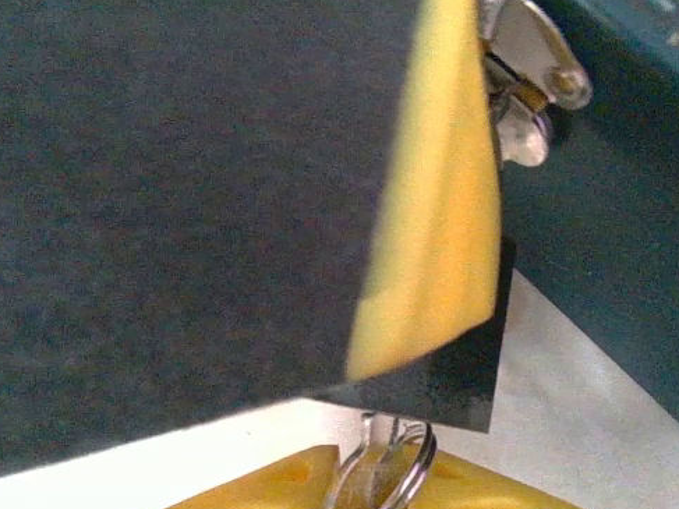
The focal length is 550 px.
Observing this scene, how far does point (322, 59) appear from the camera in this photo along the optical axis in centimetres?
3.7

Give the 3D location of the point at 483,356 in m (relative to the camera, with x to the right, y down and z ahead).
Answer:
(0.021, 0.015, 0.081)

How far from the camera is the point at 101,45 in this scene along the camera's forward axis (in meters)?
0.030

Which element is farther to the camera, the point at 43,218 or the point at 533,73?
the point at 533,73

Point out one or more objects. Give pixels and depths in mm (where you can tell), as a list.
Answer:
- wire ring (421, 465)
- painted tin (639, 250): 84 mm

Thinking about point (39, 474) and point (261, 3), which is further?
point (39, 474)

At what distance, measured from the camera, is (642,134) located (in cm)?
6.7

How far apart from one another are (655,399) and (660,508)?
23mm

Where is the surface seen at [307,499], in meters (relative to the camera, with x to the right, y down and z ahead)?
(-0.004, 0.032, 0.071)

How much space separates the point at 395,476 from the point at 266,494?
18 millimetres

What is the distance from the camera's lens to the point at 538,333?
0.122 metres

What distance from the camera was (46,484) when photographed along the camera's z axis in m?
0.114

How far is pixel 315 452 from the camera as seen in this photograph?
0.086 m

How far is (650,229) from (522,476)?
2.47 inches

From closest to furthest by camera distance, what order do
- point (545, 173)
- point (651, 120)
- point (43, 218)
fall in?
point (43, 218)
point (651, 120)
point (545, 173)

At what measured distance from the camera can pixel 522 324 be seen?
0.122 m

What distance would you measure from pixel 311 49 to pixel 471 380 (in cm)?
5.7

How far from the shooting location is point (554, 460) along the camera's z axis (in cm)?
11.5
